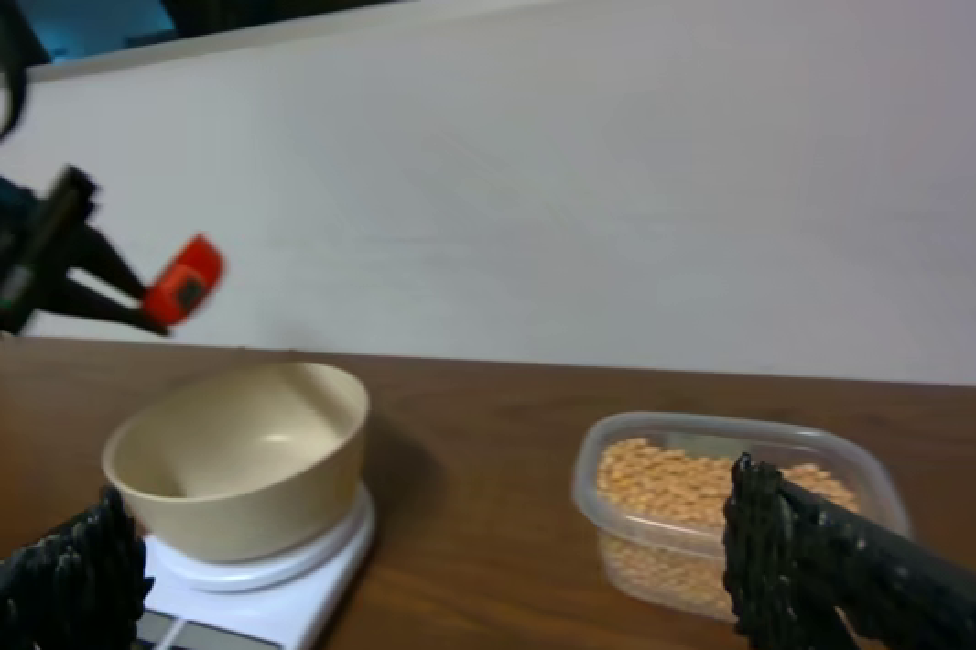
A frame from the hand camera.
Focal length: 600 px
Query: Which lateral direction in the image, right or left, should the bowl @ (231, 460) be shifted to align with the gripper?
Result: right
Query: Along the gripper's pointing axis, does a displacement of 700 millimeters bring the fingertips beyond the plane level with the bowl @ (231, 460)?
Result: Yes.
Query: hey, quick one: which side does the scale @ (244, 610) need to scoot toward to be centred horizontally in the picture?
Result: right
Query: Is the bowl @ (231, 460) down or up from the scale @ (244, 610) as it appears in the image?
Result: up
